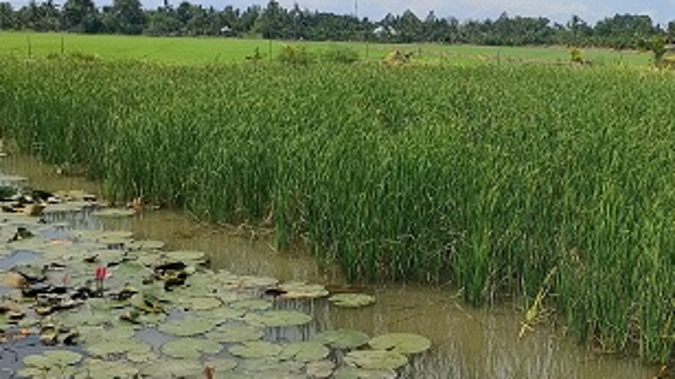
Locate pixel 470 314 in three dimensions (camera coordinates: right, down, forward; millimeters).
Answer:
(774, 728, 4879)

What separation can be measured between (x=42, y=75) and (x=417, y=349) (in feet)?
36.8

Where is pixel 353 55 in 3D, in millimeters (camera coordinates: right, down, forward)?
(677, -5318, 33734)

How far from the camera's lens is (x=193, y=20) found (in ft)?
246

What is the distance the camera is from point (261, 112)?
8.34 metres

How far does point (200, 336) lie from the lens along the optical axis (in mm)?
4380

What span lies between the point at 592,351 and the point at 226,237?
11.0 ft

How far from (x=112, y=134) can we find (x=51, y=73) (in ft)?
21.8

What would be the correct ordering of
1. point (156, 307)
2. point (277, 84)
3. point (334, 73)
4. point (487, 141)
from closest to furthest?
1. point (156, 307)
2. point (487, 141)
3. point (277, 84)
4. point (334, 73)

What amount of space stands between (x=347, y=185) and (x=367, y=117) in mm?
3093

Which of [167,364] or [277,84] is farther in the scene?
[277,84]

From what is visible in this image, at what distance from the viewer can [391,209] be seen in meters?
5.38

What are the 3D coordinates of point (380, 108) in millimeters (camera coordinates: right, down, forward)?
(515, -966, 10075)

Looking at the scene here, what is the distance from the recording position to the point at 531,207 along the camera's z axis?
507cm

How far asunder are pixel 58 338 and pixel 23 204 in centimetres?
357

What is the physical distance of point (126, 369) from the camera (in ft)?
12.9

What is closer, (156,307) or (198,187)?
(156,307)

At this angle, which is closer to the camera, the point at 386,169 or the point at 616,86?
the point at 386,169

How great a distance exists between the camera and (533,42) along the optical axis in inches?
2994

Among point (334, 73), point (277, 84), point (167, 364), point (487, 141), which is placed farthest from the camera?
point (334, 73)

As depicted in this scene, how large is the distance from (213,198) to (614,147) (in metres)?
3.19

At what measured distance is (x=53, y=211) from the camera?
7.52 meters

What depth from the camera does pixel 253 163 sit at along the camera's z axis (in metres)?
6.84
